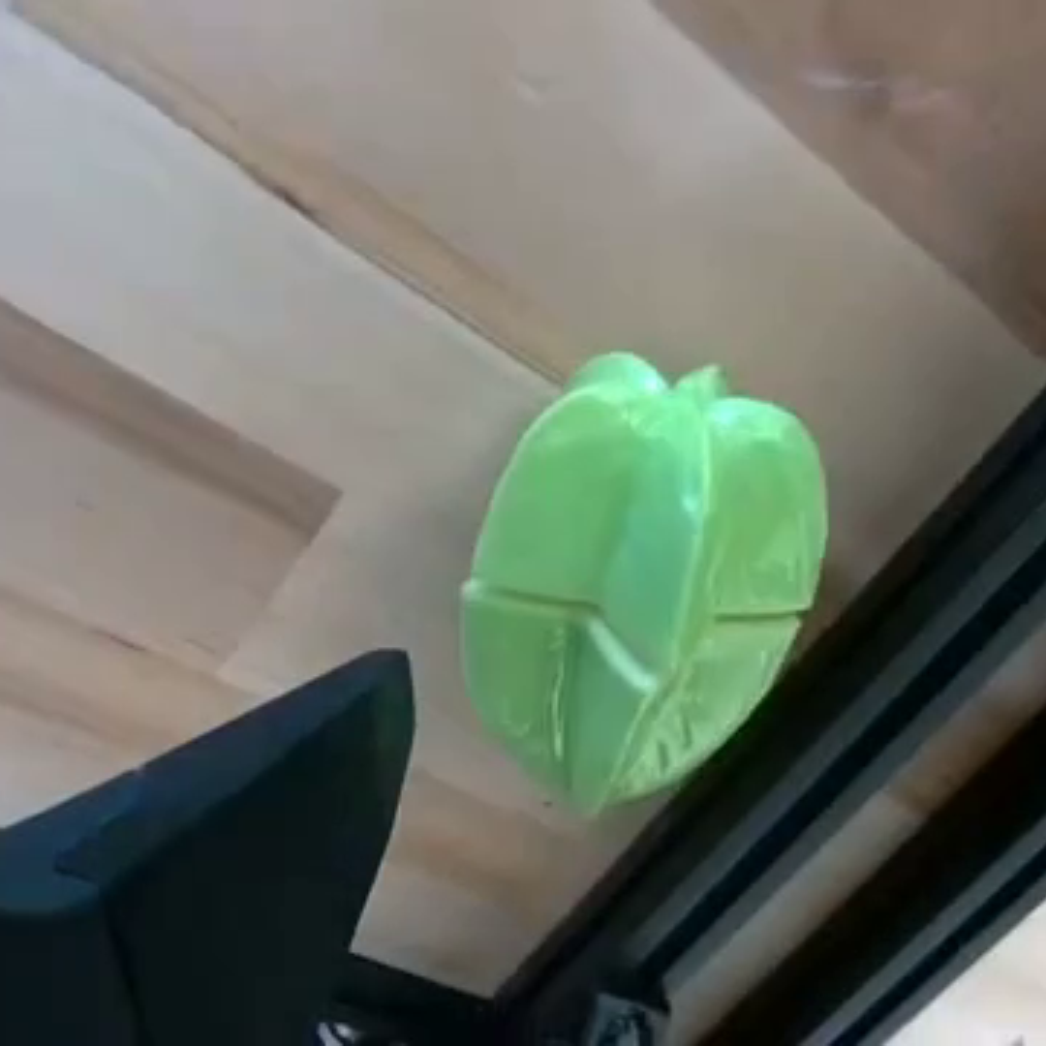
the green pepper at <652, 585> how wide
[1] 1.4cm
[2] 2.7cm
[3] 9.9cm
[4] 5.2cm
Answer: [4]
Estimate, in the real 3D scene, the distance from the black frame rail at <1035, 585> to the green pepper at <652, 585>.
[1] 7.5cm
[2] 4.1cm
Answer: [1]
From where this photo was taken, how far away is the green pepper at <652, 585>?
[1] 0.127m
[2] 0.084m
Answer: [1]
